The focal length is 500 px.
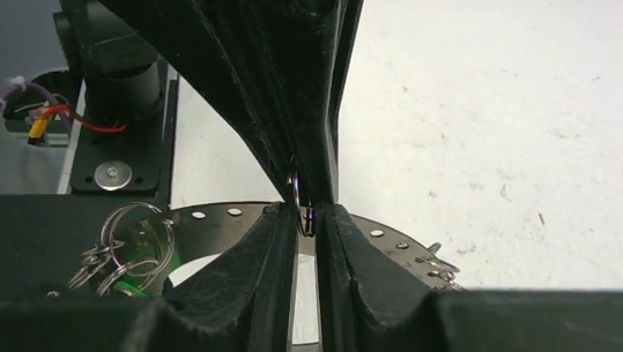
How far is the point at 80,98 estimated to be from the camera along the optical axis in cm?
46.5

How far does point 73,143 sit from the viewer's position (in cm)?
43.7

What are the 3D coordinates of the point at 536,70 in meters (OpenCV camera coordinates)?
(0.280, -0.131, 0.613)

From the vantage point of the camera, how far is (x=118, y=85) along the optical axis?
416 mm

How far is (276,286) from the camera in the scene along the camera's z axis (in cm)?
10.3

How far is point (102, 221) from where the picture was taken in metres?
0.401

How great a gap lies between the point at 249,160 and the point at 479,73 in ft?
1.009

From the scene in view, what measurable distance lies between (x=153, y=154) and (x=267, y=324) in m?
0.379

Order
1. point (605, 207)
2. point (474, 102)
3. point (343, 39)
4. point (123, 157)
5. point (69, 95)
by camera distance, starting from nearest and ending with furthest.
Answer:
point (343, 39) < point (123, 157) < point (69, 95) < point (605, 207) < point (474, 102)

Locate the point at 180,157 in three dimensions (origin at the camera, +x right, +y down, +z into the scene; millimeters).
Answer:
(-118, -17, 454)

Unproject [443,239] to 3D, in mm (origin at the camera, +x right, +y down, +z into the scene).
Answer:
(118, 57, 452)

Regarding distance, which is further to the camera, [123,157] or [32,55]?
[32,55]

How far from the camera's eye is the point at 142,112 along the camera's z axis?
1.486 ft

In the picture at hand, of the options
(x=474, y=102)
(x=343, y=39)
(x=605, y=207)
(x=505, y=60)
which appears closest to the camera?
(x=343, y=39)

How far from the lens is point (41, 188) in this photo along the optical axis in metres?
0.413

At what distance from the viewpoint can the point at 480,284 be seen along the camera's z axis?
1.420 ft

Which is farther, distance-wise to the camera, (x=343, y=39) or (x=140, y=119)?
(x=140, y=119)

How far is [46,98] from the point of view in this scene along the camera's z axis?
0.460m

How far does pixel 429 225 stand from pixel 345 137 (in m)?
0.118

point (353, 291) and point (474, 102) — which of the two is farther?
point (474, 102)

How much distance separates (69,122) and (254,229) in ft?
1.280

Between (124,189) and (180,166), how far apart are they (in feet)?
0.174

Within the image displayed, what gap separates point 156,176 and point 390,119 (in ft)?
0.793
